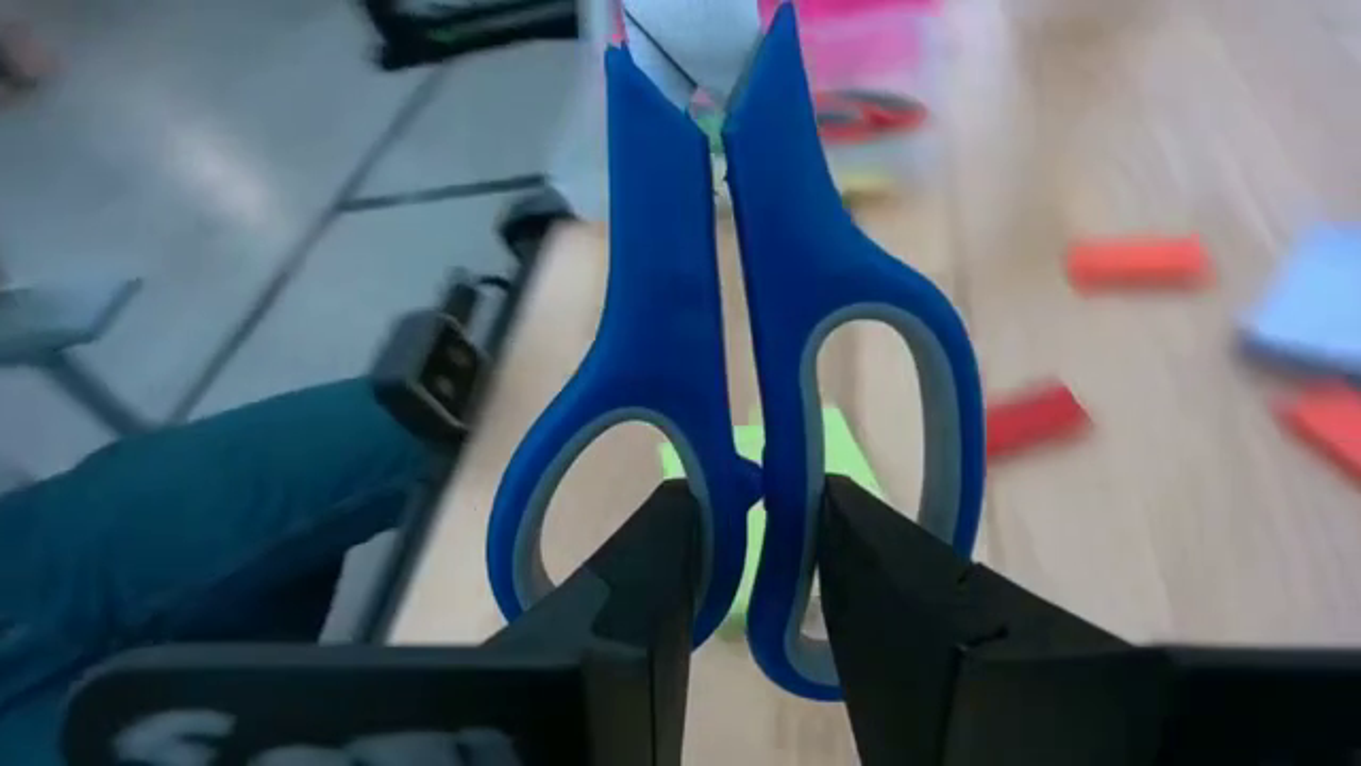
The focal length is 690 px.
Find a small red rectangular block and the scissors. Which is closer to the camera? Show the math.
Small red rectangular block: pixel (1036, 415), depth ≈ 25.5 cm
Scissors: pixel (824, 279), depth ≈ 9.3 cm
Depths: 9.3 < 25.5
Closer: scissors
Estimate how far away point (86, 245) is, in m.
2.654
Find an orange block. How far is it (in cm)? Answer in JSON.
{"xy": [1151, 262], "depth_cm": 28.2}
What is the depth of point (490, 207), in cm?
201.5
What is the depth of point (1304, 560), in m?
0.207
